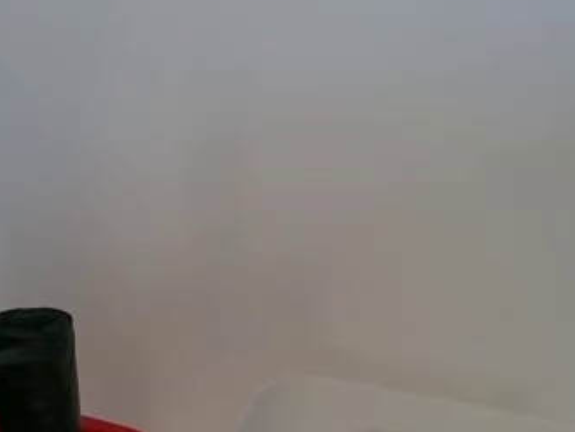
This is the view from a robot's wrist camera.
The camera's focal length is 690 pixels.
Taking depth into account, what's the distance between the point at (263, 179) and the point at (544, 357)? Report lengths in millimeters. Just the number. 222
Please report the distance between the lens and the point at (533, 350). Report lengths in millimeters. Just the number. 456
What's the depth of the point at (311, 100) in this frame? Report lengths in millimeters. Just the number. 446
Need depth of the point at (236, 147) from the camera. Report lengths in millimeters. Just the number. 464
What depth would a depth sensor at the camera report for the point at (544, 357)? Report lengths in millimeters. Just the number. 456
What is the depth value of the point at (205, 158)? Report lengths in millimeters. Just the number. 470
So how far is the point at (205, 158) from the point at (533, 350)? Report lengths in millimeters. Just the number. 254
